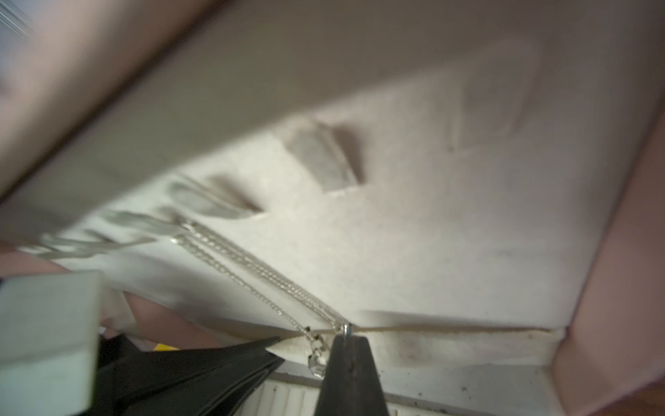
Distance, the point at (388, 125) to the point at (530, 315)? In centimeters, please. The distance is about 8.9 centimeters.
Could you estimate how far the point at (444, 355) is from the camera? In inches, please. That's 4.4 inches.
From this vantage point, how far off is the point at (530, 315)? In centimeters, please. About 8.5 centimeters.
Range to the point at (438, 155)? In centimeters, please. I'd say 4.4 centimeters.
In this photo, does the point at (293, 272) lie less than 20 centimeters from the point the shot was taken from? yes
